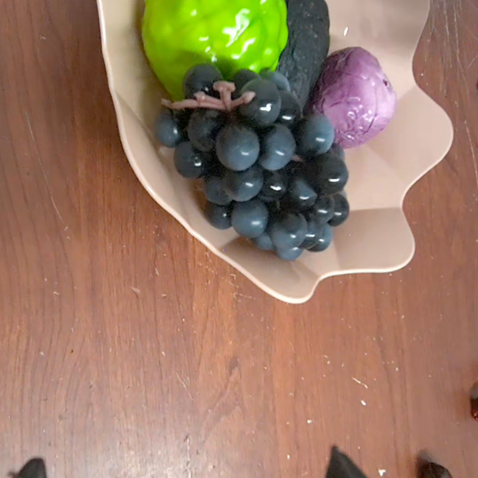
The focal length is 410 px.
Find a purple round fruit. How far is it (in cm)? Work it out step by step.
Location: (355, 98)
Opposite edges: (325, 62), (381, 131)
Span in pixels = √((381 − 325)² + (131 − 62)²) = 89 px
Real span ≈ 5.4 cm
Depth = focal length × real span ÷ span in pixels = 410 × 5.4 ÷ 89 = 24.9 cm
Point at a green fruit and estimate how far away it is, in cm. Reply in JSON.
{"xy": [213, 14], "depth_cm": 18.8}
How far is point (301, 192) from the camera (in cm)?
19.6
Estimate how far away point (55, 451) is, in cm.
21.6
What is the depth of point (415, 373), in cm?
35.5
